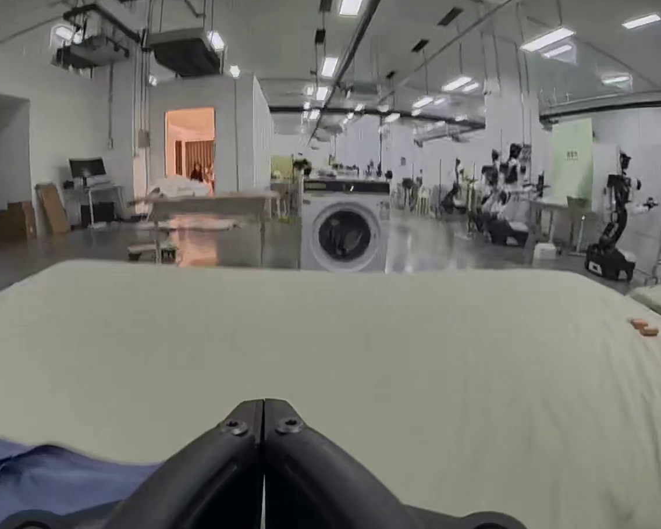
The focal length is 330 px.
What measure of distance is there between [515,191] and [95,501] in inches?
220.09

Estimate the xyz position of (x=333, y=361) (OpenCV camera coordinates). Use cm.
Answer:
(0.7, 15.3, 51.0)

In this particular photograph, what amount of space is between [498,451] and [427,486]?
0.361ft

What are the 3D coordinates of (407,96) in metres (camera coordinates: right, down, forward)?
(2.134, -4.229, 7.716)

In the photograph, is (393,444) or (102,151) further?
(102,151)

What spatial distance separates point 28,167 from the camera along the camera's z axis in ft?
11.569

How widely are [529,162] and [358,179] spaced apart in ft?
20.842

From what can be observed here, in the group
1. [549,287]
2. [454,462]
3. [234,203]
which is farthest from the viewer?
[234,203]

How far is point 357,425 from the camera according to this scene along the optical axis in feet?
1.229

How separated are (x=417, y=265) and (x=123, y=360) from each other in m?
3.090

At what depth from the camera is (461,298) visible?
81.2 centimetres

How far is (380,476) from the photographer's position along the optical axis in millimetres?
299

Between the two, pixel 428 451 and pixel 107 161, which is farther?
pixel 107 161

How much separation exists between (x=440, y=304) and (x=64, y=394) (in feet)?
2.508

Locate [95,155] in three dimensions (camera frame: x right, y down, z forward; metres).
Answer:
(-4.764, -2.317, 5.342)

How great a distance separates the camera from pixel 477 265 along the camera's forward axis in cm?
339.6

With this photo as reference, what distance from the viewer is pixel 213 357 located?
48.2cm

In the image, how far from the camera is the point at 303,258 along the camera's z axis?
7.200 feet

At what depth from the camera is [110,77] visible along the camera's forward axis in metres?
4.971

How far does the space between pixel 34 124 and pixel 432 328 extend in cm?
622.8

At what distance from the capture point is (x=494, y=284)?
92.4 cm

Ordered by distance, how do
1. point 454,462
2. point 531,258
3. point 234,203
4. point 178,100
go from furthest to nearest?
1. point 178,100
2. point 531,258
3. point 234,203
4. point 454,462

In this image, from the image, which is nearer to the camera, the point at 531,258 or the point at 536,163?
the point at 531,258
